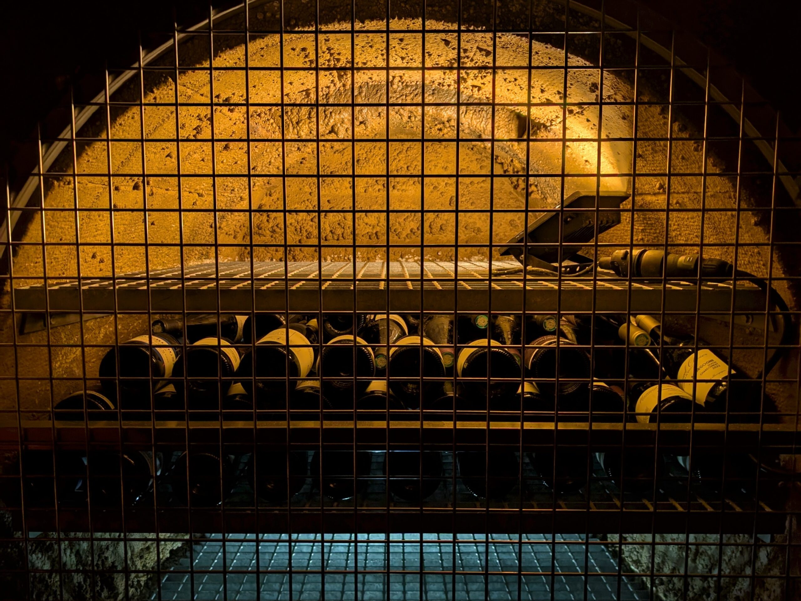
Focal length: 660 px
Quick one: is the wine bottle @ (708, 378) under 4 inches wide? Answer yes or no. yes
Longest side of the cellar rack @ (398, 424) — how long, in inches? 36.7
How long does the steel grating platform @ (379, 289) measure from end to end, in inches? 36.9
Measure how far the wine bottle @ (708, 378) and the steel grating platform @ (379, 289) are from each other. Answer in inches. 17.0
